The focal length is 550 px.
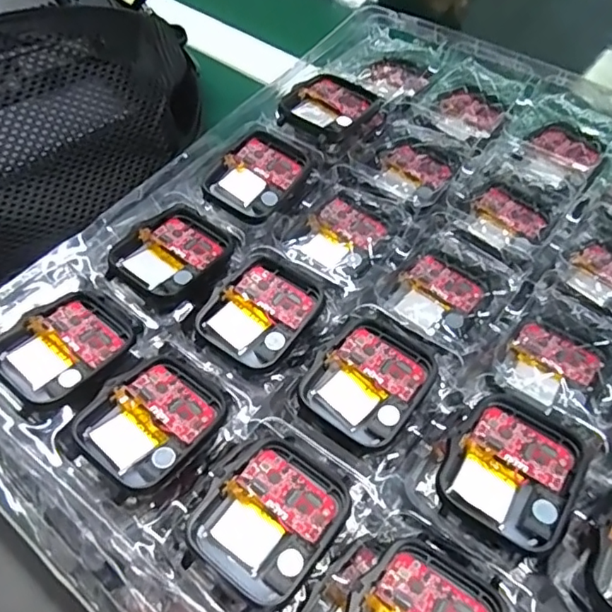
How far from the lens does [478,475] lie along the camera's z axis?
0.568ft

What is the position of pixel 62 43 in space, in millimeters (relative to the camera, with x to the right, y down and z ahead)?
(-124, -133, 281)

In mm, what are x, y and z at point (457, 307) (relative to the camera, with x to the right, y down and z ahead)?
(62, 1, 226)

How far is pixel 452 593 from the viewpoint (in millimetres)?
155

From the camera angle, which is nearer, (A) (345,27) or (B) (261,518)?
(B) (261,518)

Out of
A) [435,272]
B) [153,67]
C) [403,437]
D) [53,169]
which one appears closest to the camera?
[403,437]

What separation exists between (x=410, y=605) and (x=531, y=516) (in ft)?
0.146

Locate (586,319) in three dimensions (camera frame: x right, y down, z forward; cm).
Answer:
(10.9, 0.5, 21.4)

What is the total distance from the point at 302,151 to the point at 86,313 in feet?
0.389

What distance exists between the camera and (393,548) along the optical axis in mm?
162

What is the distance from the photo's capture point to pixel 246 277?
21.8 cm

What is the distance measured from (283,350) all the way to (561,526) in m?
0.104

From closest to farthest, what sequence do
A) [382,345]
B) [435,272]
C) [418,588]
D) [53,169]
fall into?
[418,588] → [382,345] → [435,272] → [53,169]

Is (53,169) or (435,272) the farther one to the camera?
(53,169)

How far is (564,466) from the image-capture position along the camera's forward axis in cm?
17.5

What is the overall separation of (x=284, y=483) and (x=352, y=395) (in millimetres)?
39

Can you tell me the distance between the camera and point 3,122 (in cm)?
27.3

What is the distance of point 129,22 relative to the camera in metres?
0.324

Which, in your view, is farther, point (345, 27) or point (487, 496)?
point (345, 27)

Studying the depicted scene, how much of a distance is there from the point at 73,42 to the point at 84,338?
0.173 metres

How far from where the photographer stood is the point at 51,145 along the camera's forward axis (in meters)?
0.292

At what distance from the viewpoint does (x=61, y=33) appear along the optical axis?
0.920ft
